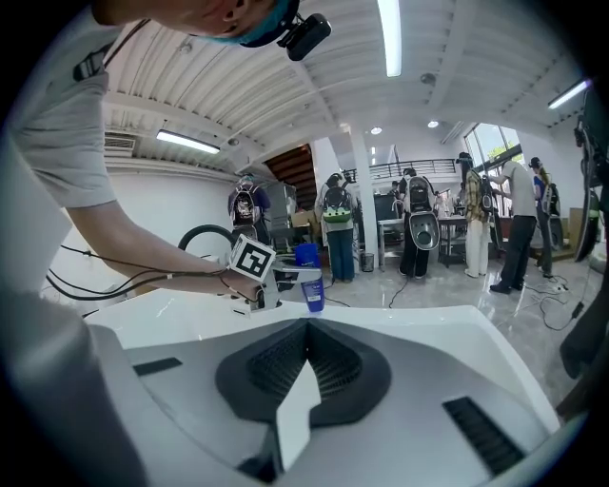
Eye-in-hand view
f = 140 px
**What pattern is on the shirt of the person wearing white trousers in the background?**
Plaid

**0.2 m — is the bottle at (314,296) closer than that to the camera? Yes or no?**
no

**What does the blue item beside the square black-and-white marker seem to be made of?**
Plastic

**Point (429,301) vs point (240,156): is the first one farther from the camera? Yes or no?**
no

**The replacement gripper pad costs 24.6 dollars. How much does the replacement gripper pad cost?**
The replacement gripper pad costs 24.6 dollars.

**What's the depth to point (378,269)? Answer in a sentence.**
The picture puts point (378,269) at a depth of 2.29 m.

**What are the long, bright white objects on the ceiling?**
Fluorescent lights

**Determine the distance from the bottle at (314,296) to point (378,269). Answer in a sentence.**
The distance of the bottle at (314,296) from point (378,269) is about 2.30 m.

